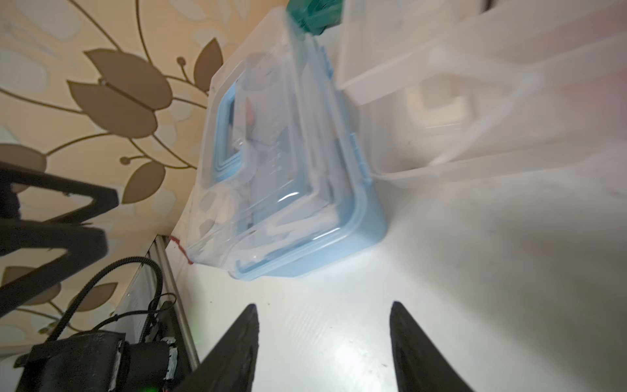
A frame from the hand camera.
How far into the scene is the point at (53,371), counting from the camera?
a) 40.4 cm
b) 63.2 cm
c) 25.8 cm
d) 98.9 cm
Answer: c) 25.8 cm
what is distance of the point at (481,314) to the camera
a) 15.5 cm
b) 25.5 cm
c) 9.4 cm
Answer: a) 15.5 cm
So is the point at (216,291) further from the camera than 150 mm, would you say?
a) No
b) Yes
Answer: b) Yes
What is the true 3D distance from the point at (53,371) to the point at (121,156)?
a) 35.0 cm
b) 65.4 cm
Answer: a) 35.0 cm
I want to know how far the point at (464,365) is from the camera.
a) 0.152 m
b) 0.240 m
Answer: a) 0.152 m
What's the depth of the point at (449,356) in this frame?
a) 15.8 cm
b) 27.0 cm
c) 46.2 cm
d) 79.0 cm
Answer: a) 15.8 cm
